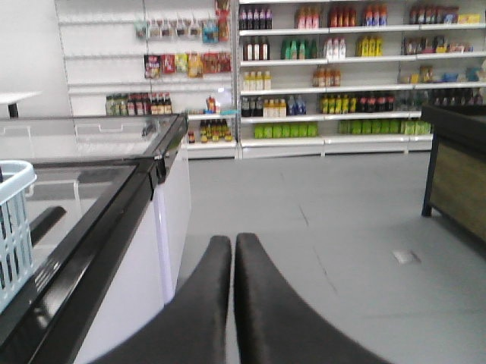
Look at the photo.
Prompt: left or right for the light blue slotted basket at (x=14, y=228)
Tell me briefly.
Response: Left, that's it.

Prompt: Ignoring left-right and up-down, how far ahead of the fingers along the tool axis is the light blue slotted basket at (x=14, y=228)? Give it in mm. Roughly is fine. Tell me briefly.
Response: Approx. 283 millimetres.

